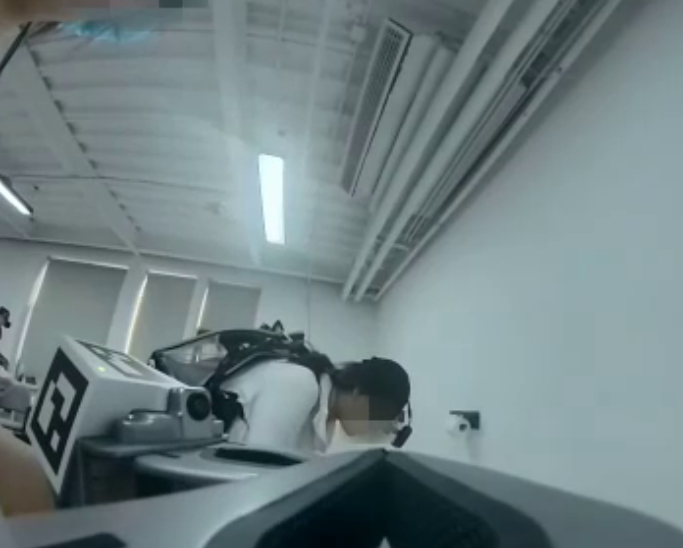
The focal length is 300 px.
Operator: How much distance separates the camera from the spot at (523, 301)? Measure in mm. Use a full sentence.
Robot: Relative to the camera, the spot at (523, 301) sits at a depth of 1178 mm.
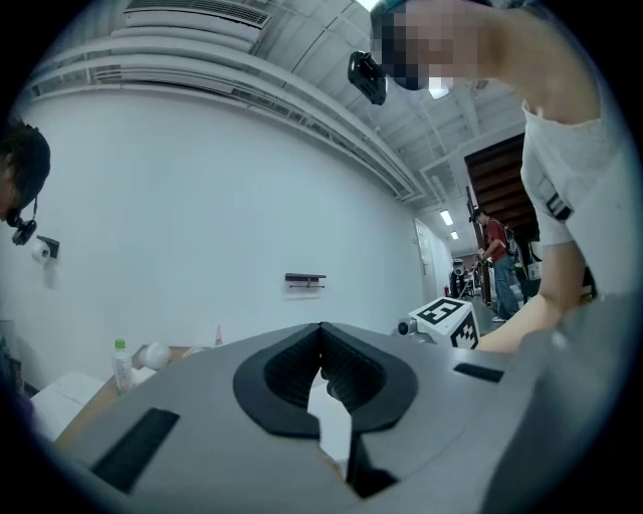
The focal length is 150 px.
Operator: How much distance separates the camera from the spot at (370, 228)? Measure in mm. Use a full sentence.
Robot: Relative to the camera, the spot at (370, 228) sits at a depth of 1658 mm.
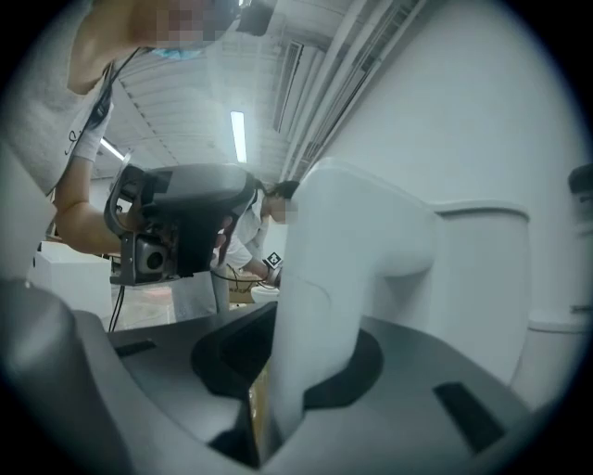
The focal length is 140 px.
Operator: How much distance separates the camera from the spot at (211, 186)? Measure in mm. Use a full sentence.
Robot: Relative to the camera, the spot at (211, 186) sits at a depth of 89 mm.
